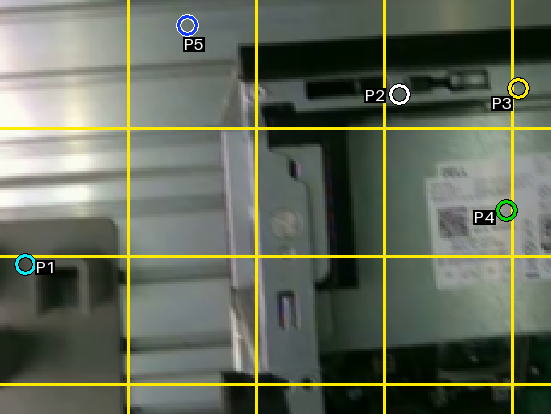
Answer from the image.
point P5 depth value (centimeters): 36.0
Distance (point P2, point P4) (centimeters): 5.5
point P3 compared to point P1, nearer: point P3
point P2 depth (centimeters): 20.2
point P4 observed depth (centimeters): 21.8
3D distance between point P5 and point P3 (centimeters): 21.3
